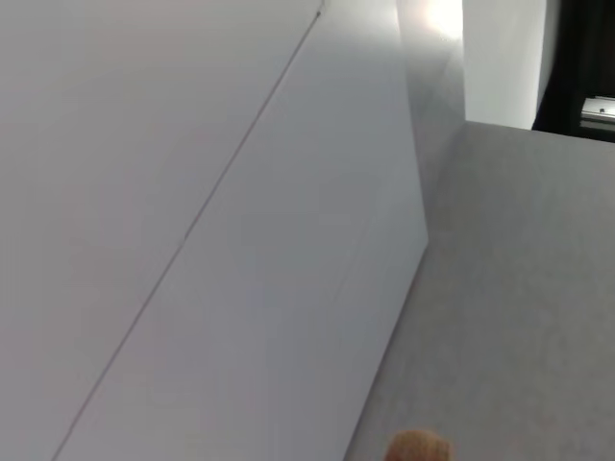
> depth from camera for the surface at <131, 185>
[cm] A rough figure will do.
Roughly 39 centimeters.
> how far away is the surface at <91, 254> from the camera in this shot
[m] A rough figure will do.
I'd estimate 0.38 meters.
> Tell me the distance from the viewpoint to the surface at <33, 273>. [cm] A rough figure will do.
Somewhere near 35 centimeters.
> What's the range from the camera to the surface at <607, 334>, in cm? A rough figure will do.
Around 90 centimeters.
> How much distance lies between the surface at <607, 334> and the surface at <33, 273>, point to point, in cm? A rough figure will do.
I'd say 85 centimeters.
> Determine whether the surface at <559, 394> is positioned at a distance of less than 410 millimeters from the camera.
No.
